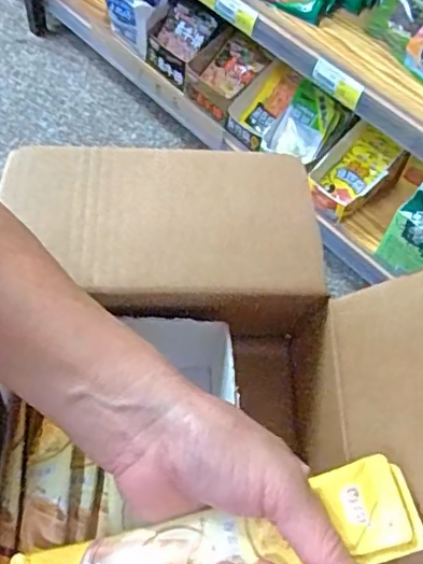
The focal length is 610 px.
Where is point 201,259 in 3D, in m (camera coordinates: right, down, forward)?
(-0.006, -0.014, 0.366)

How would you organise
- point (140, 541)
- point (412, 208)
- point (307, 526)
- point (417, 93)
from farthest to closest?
point (412, 208)
point (417, 93)
point (140, 541)
point (307, 526)

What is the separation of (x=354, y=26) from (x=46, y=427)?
0.683 m

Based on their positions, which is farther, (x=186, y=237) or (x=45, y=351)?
(x=186, y=237)

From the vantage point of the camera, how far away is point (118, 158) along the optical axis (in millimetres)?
393

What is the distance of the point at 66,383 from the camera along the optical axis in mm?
286

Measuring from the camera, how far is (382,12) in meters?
0.801

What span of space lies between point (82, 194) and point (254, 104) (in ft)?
2.412

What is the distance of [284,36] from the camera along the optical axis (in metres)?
0.802

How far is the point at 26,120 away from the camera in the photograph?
3.969 ft

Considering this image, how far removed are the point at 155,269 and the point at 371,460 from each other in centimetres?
15.8

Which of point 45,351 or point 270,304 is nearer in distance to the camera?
point 45,351

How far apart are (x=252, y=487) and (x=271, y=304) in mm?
133

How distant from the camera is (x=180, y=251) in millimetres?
368

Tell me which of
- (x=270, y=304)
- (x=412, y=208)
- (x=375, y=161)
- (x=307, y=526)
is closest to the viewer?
(x=307, y=526)

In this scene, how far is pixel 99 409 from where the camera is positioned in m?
0.282

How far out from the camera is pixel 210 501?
0.273 meters

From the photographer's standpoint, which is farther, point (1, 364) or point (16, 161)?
point (16, 161)

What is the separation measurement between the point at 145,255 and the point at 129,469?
0.133 meters

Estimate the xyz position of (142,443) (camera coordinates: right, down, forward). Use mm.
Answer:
(-30, 70, 273)

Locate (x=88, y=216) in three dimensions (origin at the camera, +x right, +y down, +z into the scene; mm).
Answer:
(-75, -41, 375)

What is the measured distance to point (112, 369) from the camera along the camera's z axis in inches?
11.16

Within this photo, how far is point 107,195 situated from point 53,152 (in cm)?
4.8
